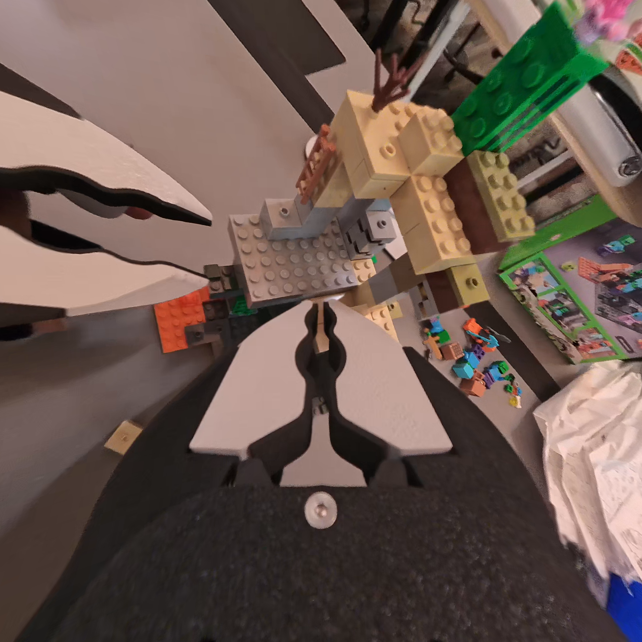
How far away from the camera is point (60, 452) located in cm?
16.3

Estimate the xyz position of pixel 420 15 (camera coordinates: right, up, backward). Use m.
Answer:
(0.686, 2.113, -1.864)

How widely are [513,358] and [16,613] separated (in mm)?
475

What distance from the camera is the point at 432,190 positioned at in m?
0.097

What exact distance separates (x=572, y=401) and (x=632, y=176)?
27.5 cm

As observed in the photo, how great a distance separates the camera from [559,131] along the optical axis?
20.4cm

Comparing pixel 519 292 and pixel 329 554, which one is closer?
pixel 329 554

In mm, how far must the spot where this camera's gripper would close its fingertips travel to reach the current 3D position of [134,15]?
344

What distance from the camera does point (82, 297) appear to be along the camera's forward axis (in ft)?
0.337

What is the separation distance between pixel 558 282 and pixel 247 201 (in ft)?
1.266

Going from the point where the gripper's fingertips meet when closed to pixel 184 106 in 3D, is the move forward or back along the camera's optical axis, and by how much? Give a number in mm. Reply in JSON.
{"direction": "forward", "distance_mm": 106}

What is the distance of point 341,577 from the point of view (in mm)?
42

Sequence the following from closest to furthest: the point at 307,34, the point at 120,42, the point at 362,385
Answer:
the point at 362,385 → the point at 120,42 → the point at 307,34

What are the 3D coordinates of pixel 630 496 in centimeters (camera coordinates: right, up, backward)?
(37.3, -21.1, -32.4)

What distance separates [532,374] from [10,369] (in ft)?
1.682

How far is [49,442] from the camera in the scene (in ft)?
0.533

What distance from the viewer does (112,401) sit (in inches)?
7.04

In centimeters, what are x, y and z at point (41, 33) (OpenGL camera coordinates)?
(-22.3, 23.0, -21.5)

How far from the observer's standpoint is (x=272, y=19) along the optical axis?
0.323m

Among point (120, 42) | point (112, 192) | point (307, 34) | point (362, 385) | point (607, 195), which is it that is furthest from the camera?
point (307, 34)

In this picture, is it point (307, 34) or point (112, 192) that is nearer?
point (112, 192)

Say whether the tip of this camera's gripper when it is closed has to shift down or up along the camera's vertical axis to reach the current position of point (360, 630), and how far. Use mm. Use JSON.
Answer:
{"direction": "down", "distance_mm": 51}

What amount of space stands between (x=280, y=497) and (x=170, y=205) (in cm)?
12.5

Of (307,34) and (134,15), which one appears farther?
(307,34)

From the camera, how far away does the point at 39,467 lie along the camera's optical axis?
0.158 meters

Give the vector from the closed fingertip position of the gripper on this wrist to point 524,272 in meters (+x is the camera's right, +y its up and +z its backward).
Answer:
(0.267, 0.056, -0.209)

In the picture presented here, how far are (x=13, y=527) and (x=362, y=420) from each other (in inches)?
8.49
